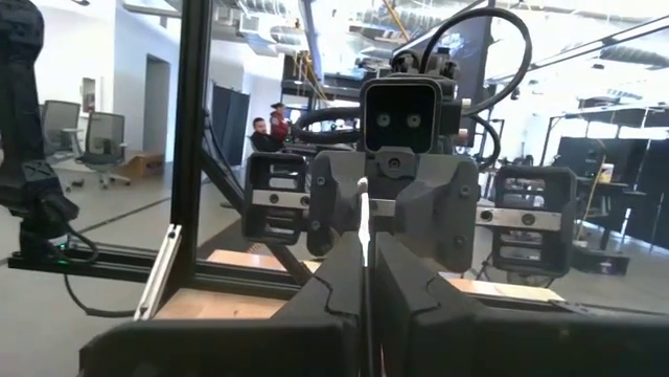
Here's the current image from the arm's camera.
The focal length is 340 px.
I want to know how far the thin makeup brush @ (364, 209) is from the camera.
129 mm
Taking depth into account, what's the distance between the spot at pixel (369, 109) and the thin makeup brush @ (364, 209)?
104 mm
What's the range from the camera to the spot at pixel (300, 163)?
216 mm
